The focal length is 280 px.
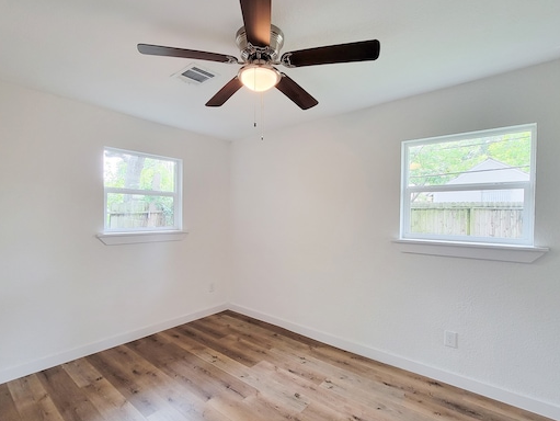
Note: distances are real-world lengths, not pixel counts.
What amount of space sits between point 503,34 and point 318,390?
262 cm

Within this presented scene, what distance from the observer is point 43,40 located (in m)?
1.59

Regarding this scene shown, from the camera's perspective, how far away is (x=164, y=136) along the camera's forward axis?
3132 millimetres

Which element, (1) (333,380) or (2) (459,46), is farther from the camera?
(1) (333,380)

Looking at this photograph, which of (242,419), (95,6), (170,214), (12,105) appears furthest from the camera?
(170,214)

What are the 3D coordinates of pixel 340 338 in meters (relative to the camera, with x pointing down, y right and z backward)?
(1.31, 0.60, -2.82)

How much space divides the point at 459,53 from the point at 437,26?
38cm

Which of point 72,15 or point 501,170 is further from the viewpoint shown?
point 501,170

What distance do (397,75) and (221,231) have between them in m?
2.73

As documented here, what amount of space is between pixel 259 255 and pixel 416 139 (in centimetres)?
218

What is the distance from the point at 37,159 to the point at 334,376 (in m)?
3.11

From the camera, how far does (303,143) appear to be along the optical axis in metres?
3.12

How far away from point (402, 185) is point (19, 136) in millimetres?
3279

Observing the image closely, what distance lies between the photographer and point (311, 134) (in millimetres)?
3043

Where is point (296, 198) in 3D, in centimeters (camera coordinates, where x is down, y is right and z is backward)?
(-13, 17, -318)

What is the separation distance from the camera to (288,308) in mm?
3239

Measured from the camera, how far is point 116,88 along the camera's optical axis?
222 centimetres

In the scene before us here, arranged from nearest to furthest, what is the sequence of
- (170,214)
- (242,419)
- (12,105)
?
1. (242,419)
2. (12,105)
3. (170,214)

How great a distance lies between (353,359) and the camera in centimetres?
261

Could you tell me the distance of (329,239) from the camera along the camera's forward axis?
2916 mm

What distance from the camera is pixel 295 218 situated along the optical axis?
10.5 feet

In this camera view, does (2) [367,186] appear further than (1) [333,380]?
Yes

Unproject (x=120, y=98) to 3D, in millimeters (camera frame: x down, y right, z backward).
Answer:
(-999, -1439, -2404)
